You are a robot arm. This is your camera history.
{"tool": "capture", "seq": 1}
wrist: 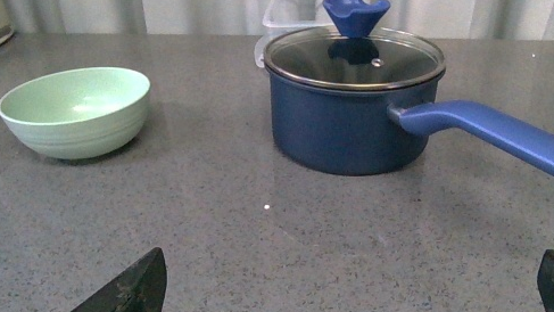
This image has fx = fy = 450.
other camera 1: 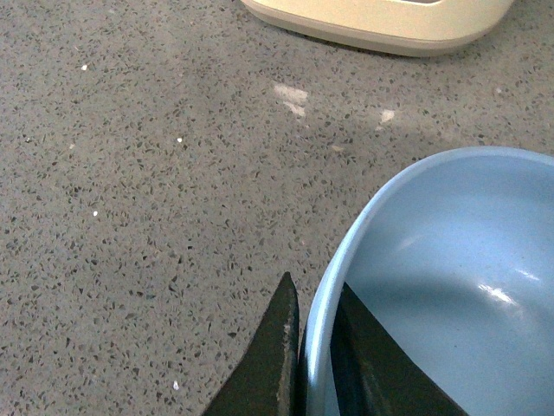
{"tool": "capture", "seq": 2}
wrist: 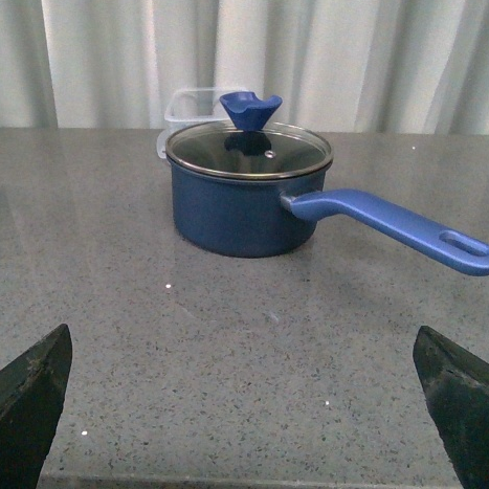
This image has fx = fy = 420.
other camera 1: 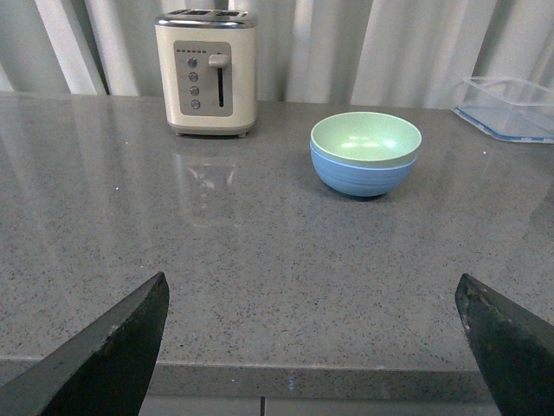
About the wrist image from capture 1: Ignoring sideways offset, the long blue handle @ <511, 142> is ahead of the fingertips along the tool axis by 170 mm.
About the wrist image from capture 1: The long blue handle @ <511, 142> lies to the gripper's right.
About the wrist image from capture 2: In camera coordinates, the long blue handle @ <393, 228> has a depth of 276 mm.
